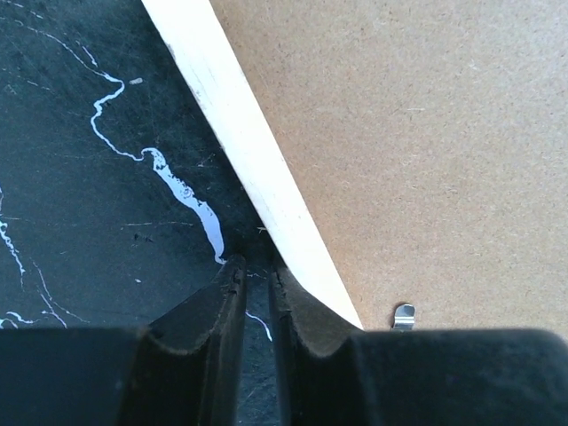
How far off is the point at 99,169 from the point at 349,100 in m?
0.083

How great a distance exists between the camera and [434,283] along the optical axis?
0.159 meters

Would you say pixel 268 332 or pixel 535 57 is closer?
pixel 535 57

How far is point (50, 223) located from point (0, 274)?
1.13 inches

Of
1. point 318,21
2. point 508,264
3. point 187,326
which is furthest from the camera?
point 508,264

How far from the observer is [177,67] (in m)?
0.108

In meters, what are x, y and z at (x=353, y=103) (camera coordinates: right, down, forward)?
(0.022, -0.034, 0.121)

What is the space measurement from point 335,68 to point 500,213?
3.33 inches

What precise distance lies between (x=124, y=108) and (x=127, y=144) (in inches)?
0.44

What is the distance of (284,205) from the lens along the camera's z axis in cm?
12.9

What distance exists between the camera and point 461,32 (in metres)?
0.117

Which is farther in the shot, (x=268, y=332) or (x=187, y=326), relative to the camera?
(x=268, y=332)

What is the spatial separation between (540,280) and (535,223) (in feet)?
0.101

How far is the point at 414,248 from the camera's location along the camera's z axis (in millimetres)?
149

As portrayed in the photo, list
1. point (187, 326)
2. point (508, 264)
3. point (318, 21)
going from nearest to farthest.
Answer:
point (187, 326) < point (318, 21) < point (508, 264)

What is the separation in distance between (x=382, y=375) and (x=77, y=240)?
128 millimetres

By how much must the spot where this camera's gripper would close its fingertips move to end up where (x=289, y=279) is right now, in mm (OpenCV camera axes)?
(13, 1, -33)

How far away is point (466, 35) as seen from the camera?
117 millimetres

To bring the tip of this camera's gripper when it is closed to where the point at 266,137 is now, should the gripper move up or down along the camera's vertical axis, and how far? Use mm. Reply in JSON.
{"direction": "up", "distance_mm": 43}

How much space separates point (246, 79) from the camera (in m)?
0.112

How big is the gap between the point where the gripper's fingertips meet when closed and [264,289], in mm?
15

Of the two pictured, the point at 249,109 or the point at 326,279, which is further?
the point at 326,279

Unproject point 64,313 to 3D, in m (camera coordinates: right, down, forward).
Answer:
(-0.085, 0.039, 0.142)

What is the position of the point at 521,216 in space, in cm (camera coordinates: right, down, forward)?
(9.0, 0.1, 14.9)

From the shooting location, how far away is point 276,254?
140 millimetres

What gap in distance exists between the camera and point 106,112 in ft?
0.378

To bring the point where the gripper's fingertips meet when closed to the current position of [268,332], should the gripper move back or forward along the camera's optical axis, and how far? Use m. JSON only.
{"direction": "forward", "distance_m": 0.019}
